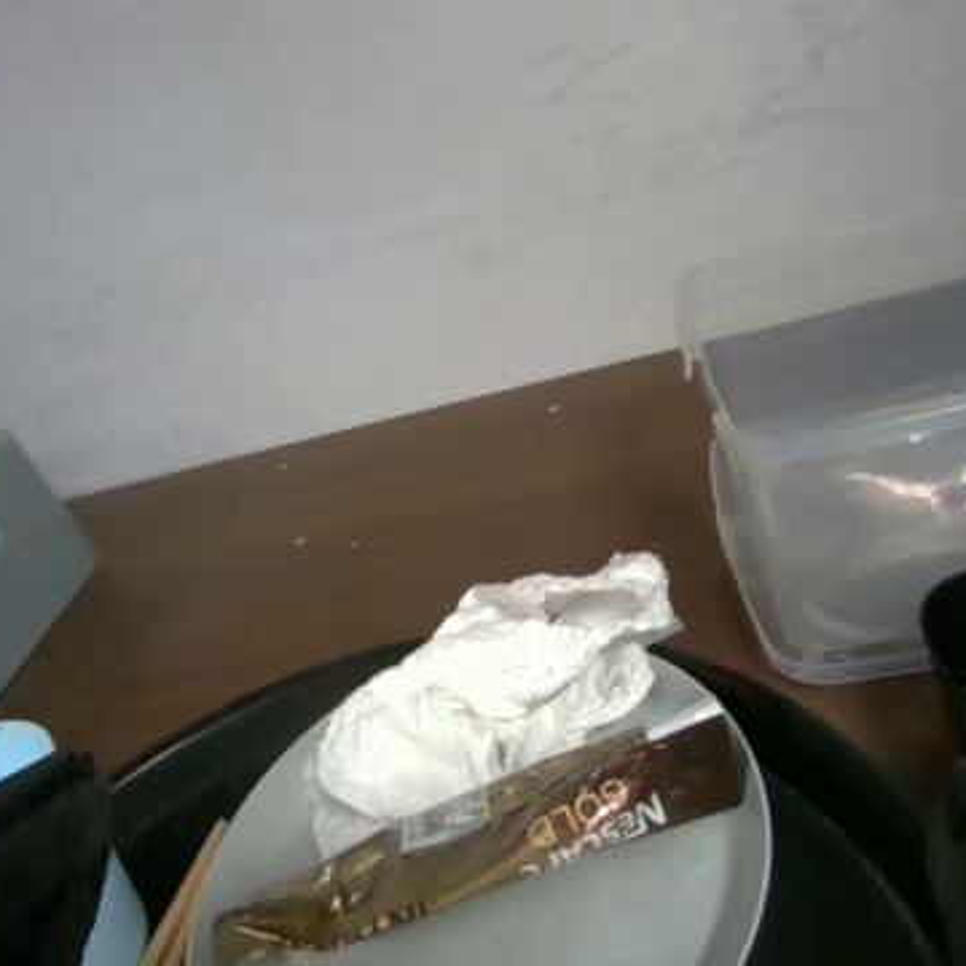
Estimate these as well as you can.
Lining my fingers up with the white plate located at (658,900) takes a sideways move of 4 cm to the right.
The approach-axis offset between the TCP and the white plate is 11 cm.
